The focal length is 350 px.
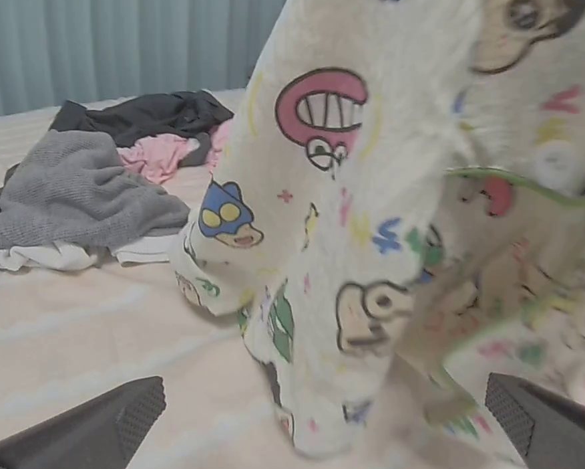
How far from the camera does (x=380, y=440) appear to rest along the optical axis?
0.683 ft

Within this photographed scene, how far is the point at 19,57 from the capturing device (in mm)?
981

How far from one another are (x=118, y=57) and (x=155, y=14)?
0.233m

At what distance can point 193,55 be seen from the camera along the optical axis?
138.8 cm

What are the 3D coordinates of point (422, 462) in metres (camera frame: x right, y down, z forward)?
(0.081, 0.149, 0.193)

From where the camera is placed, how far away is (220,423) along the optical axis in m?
0.214

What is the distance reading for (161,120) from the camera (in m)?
0.556

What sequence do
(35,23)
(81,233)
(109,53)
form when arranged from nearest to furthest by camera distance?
(81,233) < (35,23) < (109,53)

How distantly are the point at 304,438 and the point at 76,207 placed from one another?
0.309 metres

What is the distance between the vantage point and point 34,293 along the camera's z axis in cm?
29.3

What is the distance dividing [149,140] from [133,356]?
36.9 centimetres

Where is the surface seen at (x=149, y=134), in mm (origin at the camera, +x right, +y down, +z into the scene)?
(-237, -160, 538)

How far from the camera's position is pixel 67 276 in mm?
317

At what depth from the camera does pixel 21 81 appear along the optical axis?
40.49 inches

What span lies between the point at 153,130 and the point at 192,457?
493 millimetres

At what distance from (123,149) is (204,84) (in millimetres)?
1169

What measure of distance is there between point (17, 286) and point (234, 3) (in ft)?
5.055

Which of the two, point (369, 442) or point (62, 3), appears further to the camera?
point (62, 3)

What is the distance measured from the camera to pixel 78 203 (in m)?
0.328

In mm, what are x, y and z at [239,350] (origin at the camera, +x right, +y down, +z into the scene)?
(-43, 91, 268)

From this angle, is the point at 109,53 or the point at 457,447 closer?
the point at 457,447

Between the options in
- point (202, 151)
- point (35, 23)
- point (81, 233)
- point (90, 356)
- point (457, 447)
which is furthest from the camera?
point (35, 23)
